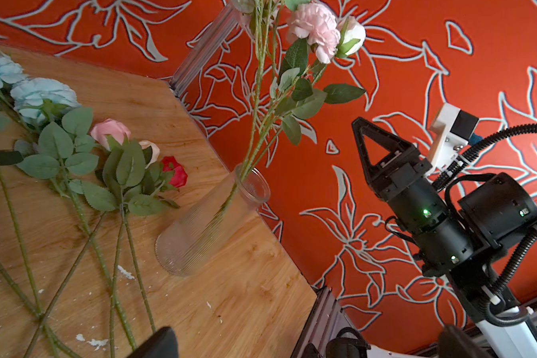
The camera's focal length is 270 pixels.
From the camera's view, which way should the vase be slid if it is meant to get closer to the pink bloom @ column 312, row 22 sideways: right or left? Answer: Right.
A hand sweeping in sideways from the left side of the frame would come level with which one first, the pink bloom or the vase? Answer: The vase.
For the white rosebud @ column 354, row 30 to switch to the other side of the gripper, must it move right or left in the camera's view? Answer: Left.
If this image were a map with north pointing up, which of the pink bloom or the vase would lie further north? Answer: The pink bloom.
